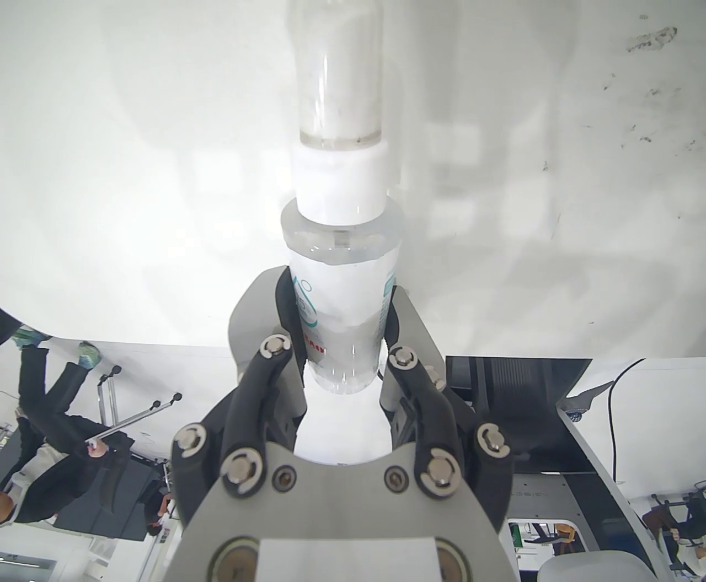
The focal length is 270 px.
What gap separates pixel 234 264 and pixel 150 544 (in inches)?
192.88

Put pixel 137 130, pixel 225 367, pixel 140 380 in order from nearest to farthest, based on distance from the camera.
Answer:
pixel 137 130 → pixel 225 367 → pixel 140 380

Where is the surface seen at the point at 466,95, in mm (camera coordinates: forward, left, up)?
(72, -35, 57)

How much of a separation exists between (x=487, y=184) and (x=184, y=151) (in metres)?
0.110

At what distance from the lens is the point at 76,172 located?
10.7 centimetres

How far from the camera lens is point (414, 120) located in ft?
0.259

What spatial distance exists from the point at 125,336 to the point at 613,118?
0.304m

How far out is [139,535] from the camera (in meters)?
2.944

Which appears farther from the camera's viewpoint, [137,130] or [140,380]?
[140,380]

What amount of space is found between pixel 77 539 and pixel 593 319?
16.729 ft

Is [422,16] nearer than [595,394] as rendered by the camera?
Yes

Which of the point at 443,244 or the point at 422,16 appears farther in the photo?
the point at 443,244

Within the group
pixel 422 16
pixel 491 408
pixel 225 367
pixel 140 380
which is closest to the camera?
pixel 422 16

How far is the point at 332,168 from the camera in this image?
0.066 metres

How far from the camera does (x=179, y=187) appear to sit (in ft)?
0.347

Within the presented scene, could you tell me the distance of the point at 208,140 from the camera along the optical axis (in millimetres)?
91

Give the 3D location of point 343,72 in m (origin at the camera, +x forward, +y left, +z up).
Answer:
(0.055, 0.000, 0.048)

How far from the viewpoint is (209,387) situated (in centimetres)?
177.8

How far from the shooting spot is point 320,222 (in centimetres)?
7.6

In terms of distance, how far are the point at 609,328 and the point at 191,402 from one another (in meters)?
2.421

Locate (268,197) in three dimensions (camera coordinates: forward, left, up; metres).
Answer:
(0.105, 0.030, 0.039)

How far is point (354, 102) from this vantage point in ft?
0.193

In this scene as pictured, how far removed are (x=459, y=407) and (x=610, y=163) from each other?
92 millimetres
